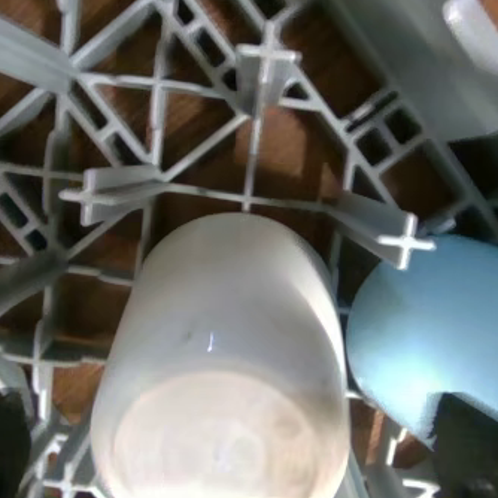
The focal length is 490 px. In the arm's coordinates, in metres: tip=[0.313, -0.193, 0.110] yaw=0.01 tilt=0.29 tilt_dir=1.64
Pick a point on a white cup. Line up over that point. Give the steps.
White cup: at (221, 427)
Where the gripper would land: (231, 388)
Offset right in the picture ~ -0.002 m
Offset up in the picture ~ -0.009 m
Picture right, in the arm's axes = (cos(yaw), sin(yaw)) = (cos(0.01), sin(0.01)) = (1.000, 0.010)
Picture up, in the arm's axes = (-sin(yaw), cos(yaw)) = (-0.010, 1.000)
Move = offset right * picture right + offset up * picture up = -0.002 * (1.000, 0.010) + (-0.009) * (-0.010, 1.000) = (-0.002, -0.009) m
Target = tip + move = (0.313, -0.193) + (-0.002, -0.009) = (0.311, -0.202) m
Length of the move = sqrt((-0.002)**2 + (-0.009)**2) = 0.009 m
Lined up before the move (within 0.02 m)? 0.009 < 0.02, so yes
